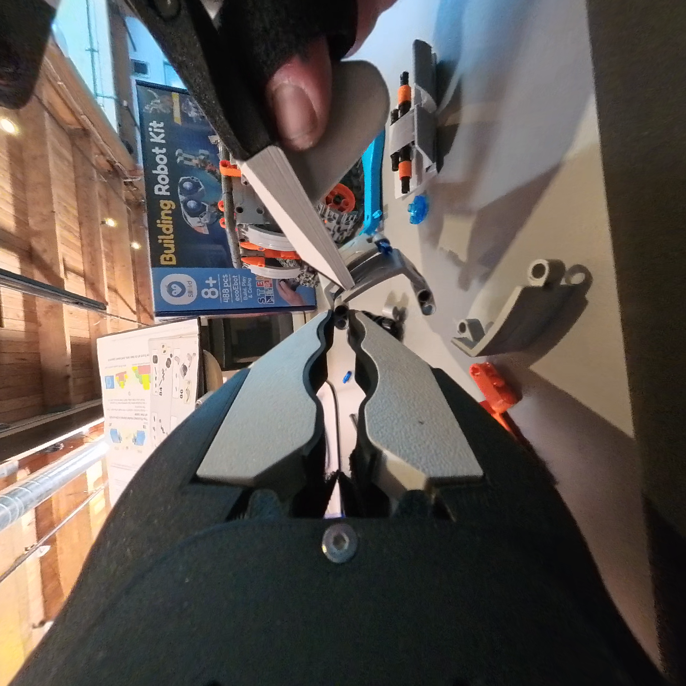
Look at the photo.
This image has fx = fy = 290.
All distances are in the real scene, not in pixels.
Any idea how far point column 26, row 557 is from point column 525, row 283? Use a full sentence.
The distance separating point column 26, row 557 and point column 525, row 283 is roughly 409.6 centimeters.
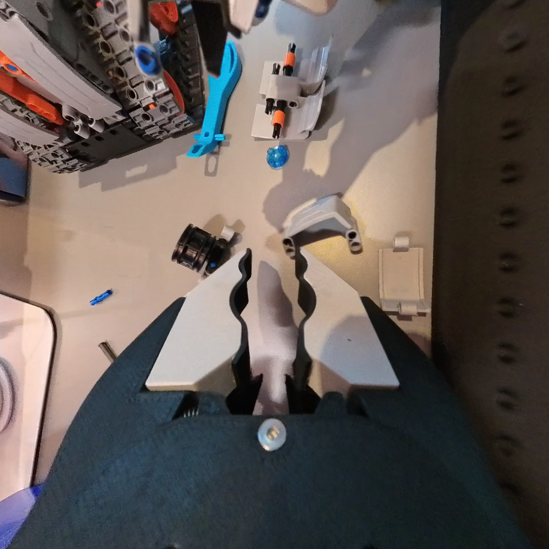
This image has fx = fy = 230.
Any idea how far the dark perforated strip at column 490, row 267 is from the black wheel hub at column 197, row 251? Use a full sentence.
The distance separating the dark perforated strip at column 490, row 267 and the black wheel hub at column 197, row 251 is roughly 16.4 centimeters.
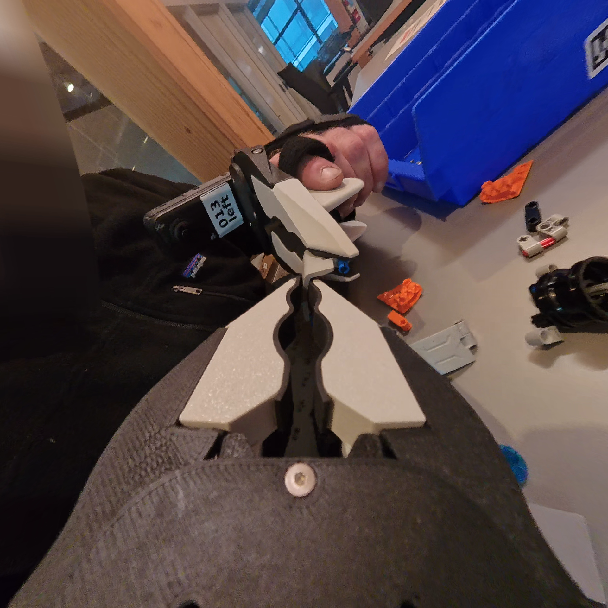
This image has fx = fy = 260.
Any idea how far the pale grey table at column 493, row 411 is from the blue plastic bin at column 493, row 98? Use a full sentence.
The distance separating the pale grey table at column 493, row 411 and the blue plastic bin at column 493, row 98 is roughly 21.6 centimeters.
